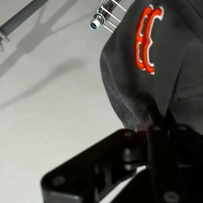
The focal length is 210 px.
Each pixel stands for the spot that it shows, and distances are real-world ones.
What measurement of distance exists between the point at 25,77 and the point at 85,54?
0.772ft

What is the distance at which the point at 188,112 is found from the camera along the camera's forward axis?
0.149m

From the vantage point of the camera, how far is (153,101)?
158 mm

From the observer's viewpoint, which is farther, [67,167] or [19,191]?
[19,191]

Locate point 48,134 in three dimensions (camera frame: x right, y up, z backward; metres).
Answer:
(-0.161, -0.102, -0.658)

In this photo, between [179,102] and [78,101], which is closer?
[179,102]

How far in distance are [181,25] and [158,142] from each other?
0.087 m

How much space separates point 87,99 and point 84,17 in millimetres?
373

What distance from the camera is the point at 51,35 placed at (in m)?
0.801

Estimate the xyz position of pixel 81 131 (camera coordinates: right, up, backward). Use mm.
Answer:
(-65, -98, -689)

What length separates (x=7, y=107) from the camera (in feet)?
2.156

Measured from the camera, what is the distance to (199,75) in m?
0.141

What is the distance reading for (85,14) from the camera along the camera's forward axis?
88.1 cm

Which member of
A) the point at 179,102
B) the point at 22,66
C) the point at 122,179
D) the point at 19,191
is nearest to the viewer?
the point at 122,179

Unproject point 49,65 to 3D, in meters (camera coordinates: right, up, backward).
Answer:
(-0.181, 0.127, -0.749)

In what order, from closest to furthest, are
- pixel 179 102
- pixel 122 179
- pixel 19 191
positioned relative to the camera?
pixel 122 179 → pixel 179 102 → pixel 19 191

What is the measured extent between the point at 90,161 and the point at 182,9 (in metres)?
0.120

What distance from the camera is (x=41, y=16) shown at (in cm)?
82.3

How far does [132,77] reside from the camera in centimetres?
17.8

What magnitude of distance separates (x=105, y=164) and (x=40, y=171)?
0.566m

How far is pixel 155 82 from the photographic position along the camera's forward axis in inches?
6.07

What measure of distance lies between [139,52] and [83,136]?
54.6 cm

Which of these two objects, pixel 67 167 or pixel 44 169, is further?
pixel 44 169
